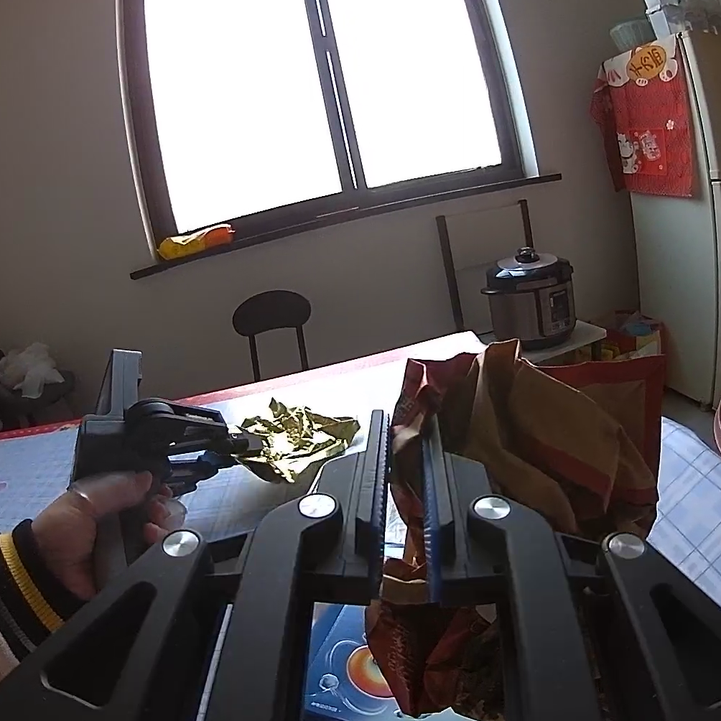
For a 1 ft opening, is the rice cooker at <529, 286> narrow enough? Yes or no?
Yes.

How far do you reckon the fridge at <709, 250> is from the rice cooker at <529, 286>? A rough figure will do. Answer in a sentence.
A string stretched from the fridge at <709, 250> to the rice cooker at <529, 286> would measure 2 ft.

